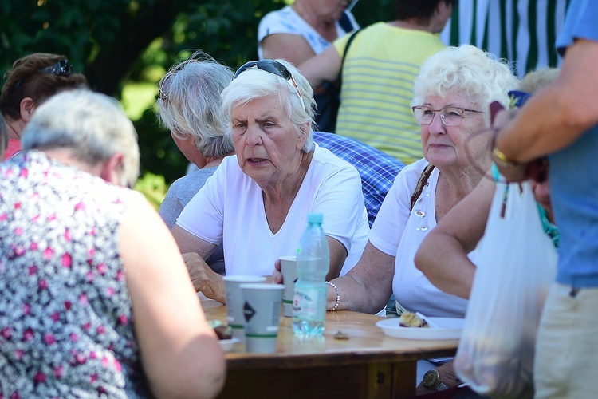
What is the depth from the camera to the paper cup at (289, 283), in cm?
528.1
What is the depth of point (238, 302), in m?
4.359
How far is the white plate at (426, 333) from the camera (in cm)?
466.0
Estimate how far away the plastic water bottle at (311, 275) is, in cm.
486.7
